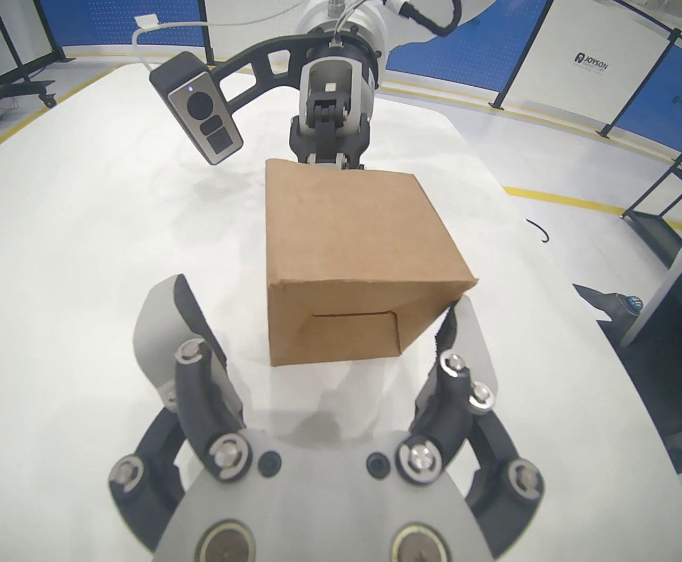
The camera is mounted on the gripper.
Could you tell me the width of the cardboard, in cm? Just the number.
Answer: 8.0
Looking at this photo, what's the depth of the cardboard, in cm? Just the number.
Answer: 10.1
